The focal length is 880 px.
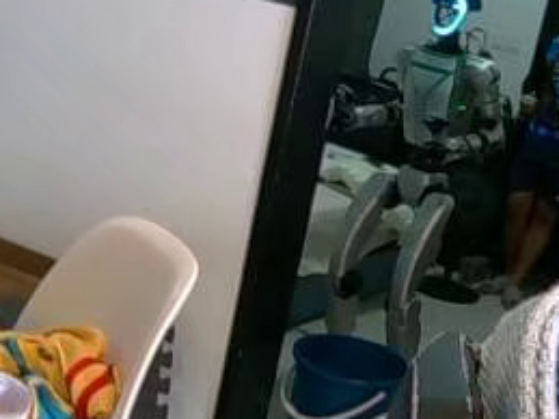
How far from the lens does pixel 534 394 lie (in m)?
0.078

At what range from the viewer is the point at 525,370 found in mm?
80

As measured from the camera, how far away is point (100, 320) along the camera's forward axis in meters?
0.912

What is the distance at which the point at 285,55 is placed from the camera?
1.484 meters
